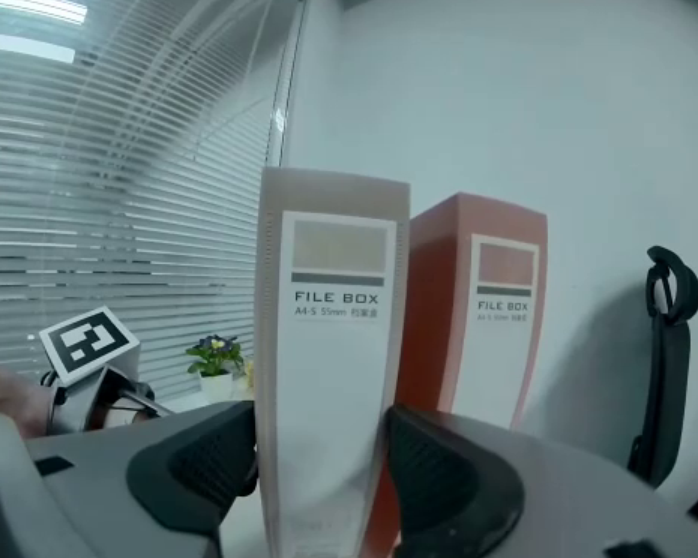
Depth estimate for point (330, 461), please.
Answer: About 0.075 m
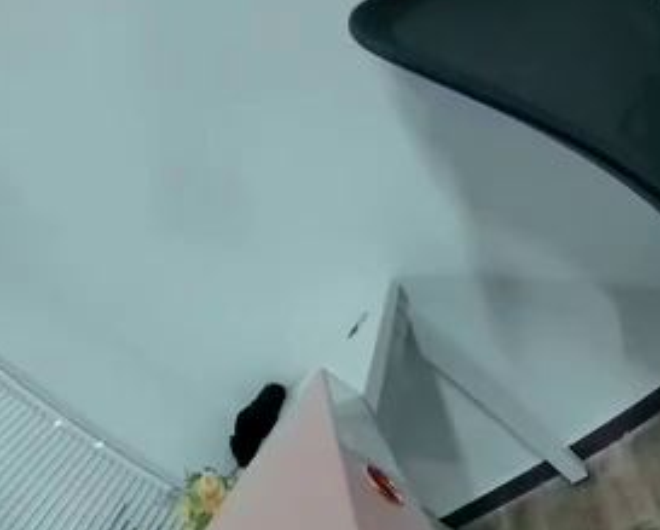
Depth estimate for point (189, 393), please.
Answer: About 0.964 m
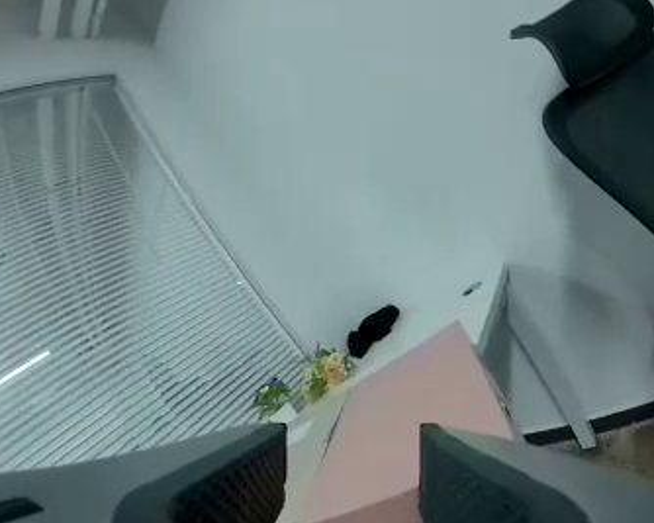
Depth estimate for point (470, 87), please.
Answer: About 0.645 m
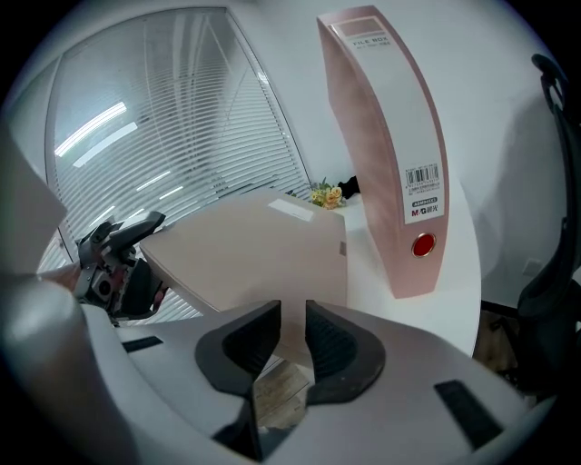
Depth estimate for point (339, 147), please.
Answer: About 0.708 m
